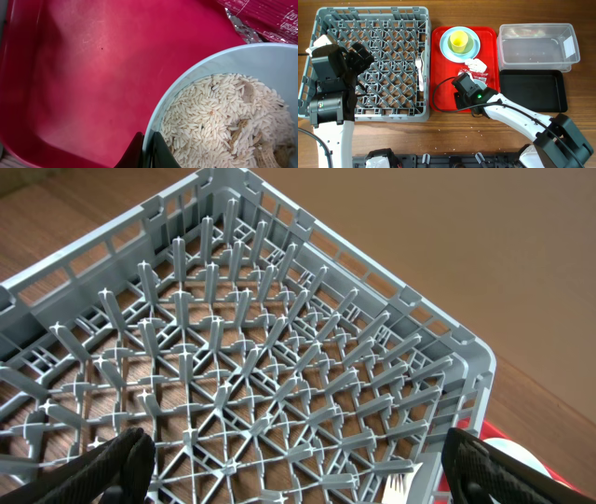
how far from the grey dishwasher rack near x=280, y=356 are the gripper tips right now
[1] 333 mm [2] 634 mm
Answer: 1
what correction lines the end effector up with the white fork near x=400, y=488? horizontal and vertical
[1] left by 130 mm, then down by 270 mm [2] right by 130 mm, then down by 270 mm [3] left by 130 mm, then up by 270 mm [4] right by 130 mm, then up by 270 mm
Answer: 2
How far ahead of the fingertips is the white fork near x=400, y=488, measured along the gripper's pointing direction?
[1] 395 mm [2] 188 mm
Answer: 2
